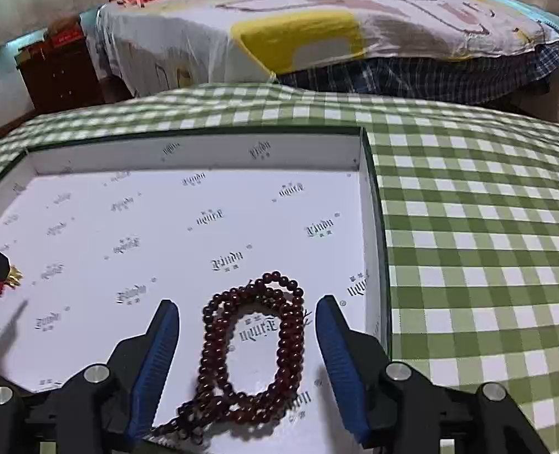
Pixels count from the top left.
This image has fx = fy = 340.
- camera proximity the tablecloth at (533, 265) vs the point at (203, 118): The tablecloth at (533, 265)
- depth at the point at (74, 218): 24 centimeters
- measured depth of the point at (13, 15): 133 centimeters
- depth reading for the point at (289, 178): 25 centimeters
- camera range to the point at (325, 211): 22 centimeters
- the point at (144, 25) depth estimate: 76 centimeters
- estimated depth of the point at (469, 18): 73 centimeters
